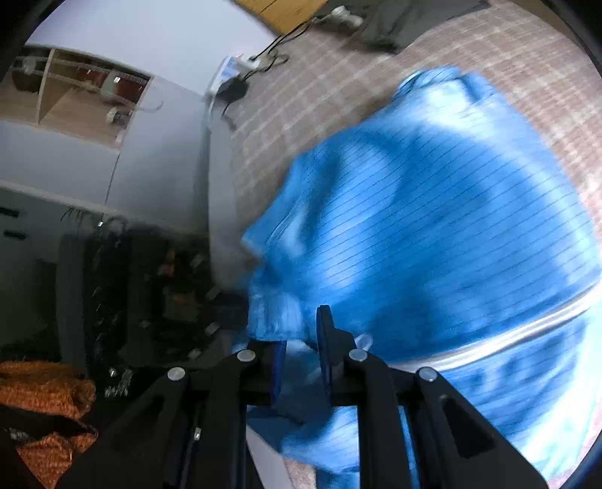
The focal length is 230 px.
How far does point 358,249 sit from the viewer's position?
14.3cm

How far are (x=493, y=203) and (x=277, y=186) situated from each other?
216mm

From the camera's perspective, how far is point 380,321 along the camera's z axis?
5.36 inches

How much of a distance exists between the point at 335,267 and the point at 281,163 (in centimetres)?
17.1

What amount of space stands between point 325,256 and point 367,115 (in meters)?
0.157

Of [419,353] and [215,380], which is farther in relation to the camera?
[419,353]

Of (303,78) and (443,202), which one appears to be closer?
(443,202)

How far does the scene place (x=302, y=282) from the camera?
154 mm

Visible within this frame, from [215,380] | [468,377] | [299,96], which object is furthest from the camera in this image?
[299,96]

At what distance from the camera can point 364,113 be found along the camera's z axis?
0.201m

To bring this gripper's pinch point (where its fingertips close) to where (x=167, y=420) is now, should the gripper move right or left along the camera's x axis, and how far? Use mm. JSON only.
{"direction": "left", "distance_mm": 40}

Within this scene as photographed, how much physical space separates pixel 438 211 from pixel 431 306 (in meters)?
0.056

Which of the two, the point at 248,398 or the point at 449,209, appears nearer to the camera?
the point at 248,398

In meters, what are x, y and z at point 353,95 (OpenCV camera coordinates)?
(0.059, -0.179, 0.217)

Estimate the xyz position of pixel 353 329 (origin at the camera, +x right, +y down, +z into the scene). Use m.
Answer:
(0.034, 0.051, 0.144)

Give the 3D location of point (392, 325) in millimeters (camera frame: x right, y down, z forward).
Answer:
(56, 46, 131)

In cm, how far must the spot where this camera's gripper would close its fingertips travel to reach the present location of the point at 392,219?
7.8

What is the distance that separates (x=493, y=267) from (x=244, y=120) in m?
0.429

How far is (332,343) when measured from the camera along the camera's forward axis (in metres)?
0.091

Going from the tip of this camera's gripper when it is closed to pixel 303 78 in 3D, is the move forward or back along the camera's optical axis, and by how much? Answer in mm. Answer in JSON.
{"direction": "forward", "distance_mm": 160}

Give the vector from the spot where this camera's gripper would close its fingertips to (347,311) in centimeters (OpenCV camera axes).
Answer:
(2.9, 0.3, 1.8)

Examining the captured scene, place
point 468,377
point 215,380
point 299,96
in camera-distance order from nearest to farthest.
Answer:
point 215,380
point 468,377
point 299,96

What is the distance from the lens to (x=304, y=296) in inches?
6.07

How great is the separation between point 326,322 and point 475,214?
10.1 cm

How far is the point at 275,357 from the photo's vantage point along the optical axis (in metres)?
0.085

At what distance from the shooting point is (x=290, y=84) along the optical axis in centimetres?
30.6

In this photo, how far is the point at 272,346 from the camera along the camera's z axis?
0.092m
